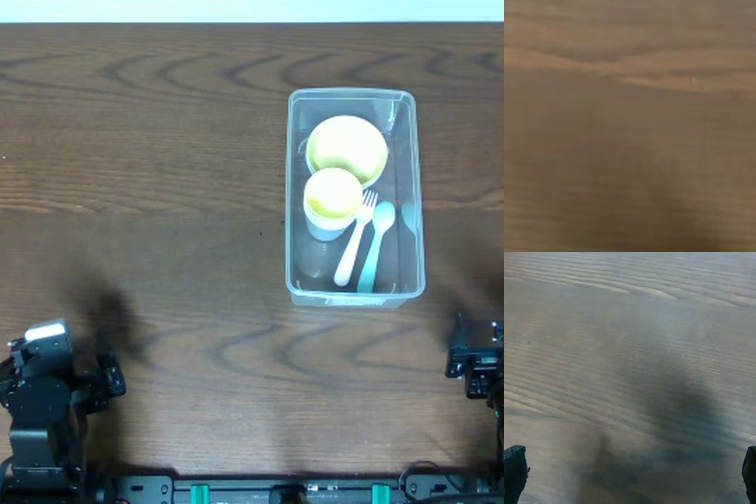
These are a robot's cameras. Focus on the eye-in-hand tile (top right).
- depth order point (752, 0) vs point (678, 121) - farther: point (752, 0)
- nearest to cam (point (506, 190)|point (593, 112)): point (506, 190)
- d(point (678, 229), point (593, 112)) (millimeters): 81
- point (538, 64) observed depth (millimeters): 316
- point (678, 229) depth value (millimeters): 262
